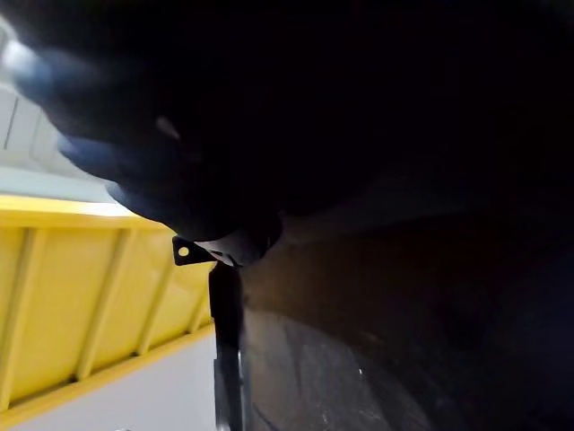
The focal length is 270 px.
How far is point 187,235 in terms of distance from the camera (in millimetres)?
77

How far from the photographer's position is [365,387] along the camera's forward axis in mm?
75

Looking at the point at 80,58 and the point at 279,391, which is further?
the point at 279,391

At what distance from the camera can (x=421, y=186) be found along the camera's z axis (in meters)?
0.064

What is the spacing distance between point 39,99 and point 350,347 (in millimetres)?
95

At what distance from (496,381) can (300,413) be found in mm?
60

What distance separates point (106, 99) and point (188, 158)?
0.018 metres

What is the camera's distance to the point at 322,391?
0.085 metres

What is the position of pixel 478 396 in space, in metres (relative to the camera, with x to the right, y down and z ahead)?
(0.042, 0.037, 0.057)

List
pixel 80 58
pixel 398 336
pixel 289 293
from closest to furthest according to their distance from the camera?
pixel 80 58
pixel 398 336
pixel 289 293

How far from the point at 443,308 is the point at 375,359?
23 mm

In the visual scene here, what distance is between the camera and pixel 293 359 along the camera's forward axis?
0.091 metres

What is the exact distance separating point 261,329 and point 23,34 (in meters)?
0.099

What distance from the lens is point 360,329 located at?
2.97 inches

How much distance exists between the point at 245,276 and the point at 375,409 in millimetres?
59

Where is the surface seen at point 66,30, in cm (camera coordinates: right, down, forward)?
(-3.7, -3.3, 4.6)

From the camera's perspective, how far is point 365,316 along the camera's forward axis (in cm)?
7.4

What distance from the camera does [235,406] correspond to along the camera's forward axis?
131 mm

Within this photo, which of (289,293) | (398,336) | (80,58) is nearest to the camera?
(80,58)

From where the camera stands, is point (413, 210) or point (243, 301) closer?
point (413, 210)

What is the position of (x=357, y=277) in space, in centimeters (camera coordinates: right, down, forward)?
(2.1, 1.5, 7.5)

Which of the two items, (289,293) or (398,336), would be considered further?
(289,293)

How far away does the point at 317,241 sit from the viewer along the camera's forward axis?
81 mm
